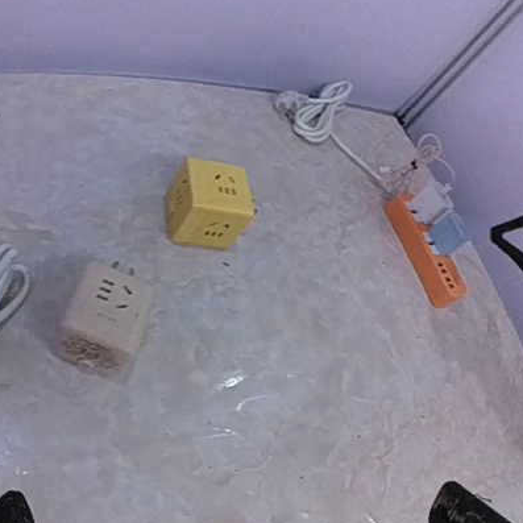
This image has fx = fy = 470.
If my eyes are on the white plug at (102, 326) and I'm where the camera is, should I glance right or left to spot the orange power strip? right
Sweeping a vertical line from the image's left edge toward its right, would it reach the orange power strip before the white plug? no
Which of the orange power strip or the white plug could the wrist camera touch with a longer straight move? the orange power strip
